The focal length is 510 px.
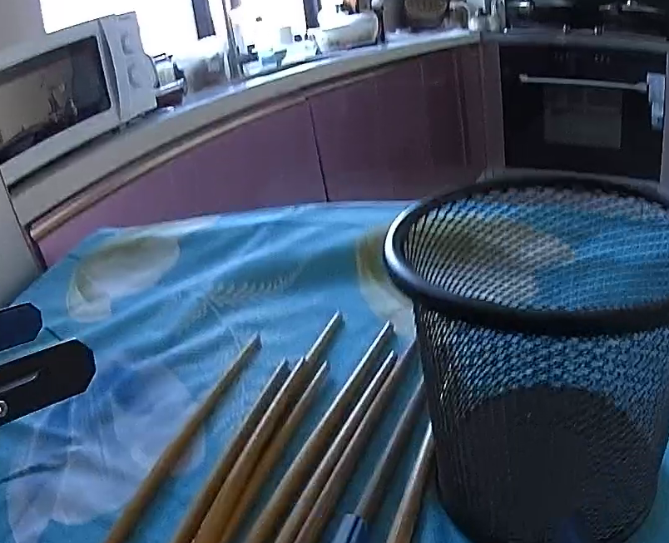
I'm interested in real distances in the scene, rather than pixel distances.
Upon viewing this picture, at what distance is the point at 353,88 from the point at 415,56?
0.46 metres

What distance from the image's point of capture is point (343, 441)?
0.20 metres

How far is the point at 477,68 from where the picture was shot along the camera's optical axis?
2.21 metres

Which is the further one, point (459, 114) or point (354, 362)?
point (459, 114)

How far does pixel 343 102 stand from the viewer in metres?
1.31

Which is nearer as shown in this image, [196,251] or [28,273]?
[196,251]

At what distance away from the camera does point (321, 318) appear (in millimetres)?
295

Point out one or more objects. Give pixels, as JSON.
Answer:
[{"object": "mesh cup", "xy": [551, 366]}]

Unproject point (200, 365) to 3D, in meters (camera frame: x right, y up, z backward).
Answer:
(-0.077, -0.050, -0.283)

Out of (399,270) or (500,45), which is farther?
(500,45)

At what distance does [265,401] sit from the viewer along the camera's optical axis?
23.9cm

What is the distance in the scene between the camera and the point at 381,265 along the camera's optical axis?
1.072 feet

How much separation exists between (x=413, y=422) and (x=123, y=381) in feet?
0.61

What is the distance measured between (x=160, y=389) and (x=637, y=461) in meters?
0.24

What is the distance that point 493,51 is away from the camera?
215.8cm

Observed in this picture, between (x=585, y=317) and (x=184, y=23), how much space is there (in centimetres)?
191.0

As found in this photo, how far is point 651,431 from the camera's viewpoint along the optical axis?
0.11m

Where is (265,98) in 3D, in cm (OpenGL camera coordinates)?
(-15.9, 37.2, -104.8)
